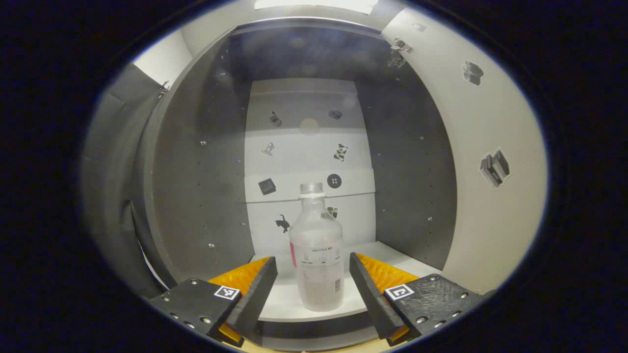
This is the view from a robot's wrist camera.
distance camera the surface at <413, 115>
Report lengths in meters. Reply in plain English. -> About 0.241 metres.
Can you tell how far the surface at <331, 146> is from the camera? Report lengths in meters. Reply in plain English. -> 0.441 metres.
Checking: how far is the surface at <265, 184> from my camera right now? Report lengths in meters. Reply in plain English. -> Somewhere near 0.405 metres.
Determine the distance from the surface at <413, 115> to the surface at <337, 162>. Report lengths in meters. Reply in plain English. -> Around 0.252 metres, point to point.
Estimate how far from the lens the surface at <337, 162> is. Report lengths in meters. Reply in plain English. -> 0.436 metres, roughly.
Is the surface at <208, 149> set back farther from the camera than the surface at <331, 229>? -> Yes
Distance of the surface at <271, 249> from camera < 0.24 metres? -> No
